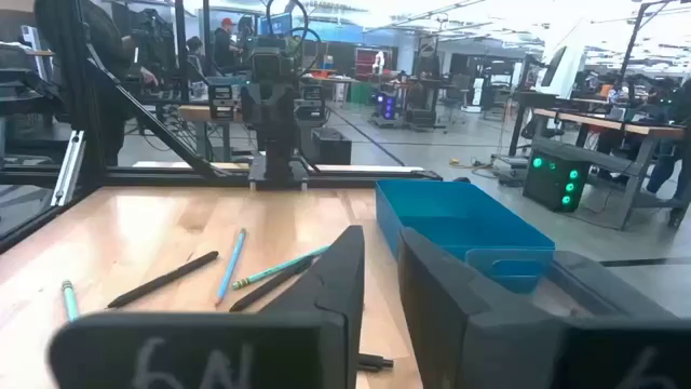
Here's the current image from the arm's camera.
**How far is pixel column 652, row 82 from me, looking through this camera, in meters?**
3.024 meters.

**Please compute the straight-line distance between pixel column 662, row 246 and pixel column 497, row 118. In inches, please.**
114.7 inches.

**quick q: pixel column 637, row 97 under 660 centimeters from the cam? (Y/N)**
Y.

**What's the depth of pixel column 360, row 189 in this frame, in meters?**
0.777 meters.

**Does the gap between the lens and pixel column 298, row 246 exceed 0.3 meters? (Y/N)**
Y.

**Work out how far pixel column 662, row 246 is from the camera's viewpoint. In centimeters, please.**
256.4 centimeters.

